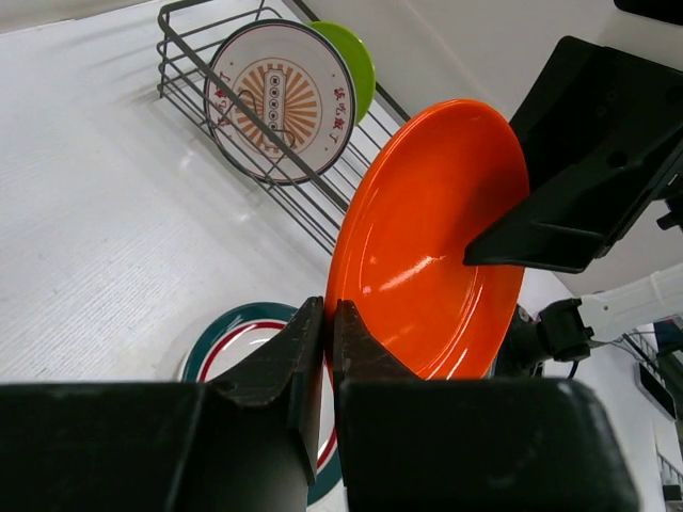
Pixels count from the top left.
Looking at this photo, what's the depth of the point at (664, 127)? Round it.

18 centimeters

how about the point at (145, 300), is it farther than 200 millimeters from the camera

Yes

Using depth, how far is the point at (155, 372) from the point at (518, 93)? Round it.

74 centimeters

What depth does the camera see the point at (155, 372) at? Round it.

36 centimeters

